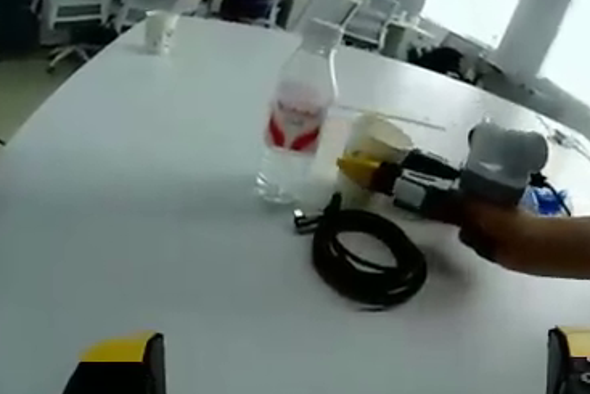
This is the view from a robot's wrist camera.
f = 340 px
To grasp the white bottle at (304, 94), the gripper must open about 4.7cm.
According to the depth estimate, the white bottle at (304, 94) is 27.5cm from the camera.
